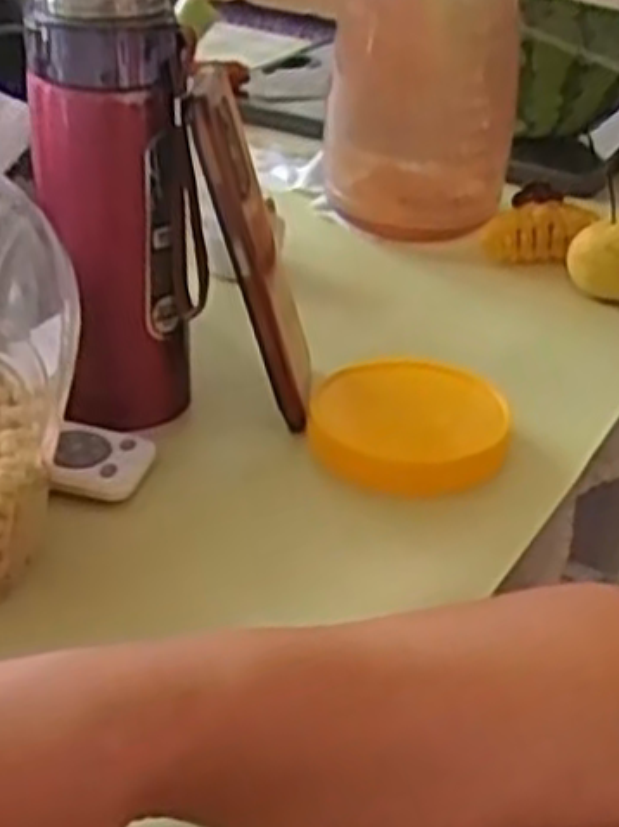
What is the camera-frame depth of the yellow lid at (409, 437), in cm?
56.3
